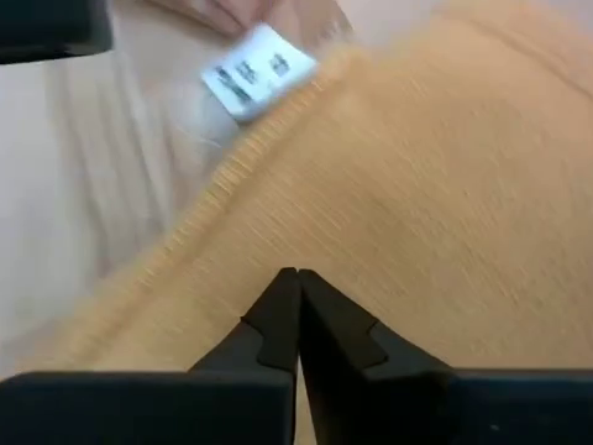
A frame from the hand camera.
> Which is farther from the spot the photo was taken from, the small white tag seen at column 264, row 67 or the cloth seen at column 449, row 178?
the small white tag
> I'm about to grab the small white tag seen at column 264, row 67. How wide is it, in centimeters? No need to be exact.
I'd estimate 4 cm.
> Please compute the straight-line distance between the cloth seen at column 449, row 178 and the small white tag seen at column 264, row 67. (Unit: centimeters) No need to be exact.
About 8 cm.
